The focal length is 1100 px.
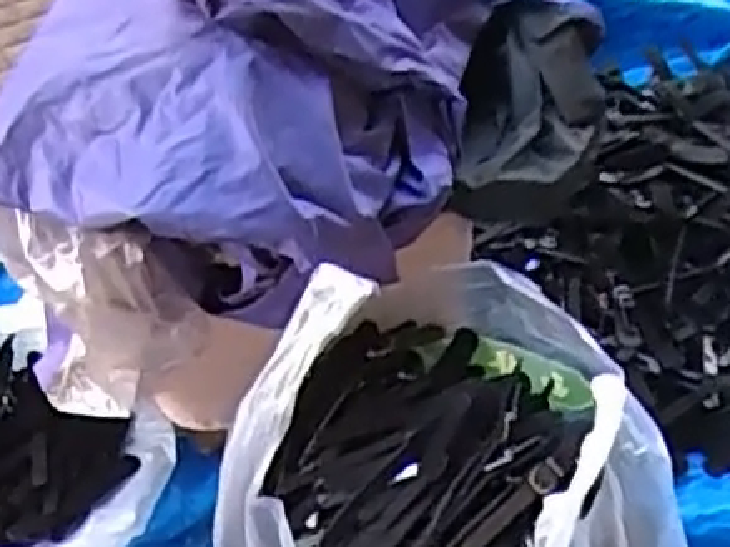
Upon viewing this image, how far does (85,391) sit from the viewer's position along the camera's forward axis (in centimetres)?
73.3

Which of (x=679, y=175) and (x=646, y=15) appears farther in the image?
(x=646, y=15)

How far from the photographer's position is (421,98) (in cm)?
70.2

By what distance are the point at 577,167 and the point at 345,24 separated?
0.233 meters

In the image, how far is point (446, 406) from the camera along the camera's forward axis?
0.733 metres

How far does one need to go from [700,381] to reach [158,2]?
1.830 feet

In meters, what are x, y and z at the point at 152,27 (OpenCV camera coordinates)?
(-0.131, -0.152, 0.667)

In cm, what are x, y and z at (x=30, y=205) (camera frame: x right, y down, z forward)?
(-20.6, -4.2, 66.2)

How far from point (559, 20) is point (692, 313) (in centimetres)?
31.7

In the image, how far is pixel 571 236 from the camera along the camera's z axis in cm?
105.1

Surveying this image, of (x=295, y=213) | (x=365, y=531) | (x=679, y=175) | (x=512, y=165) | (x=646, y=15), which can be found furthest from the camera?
(x=646, y=15)

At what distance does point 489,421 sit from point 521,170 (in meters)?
0.172

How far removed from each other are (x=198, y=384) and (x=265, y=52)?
10.31 inches

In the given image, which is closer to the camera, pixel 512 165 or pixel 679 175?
pixel 512 165

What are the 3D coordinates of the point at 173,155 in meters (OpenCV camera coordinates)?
(-0.110, -0.068, 0.628)

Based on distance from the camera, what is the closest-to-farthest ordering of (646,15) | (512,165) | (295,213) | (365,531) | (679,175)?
1. (295,213)
2. (365,531)
3. (512,165)
4. (679,175)
5. (646,15)

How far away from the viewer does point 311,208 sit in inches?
24.71

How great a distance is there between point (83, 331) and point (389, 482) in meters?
0.216

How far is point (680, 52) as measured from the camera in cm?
128.5

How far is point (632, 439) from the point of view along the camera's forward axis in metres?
0.642

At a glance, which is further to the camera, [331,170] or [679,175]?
[679,175]

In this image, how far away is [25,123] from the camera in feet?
2.184

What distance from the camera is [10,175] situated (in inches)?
25.87
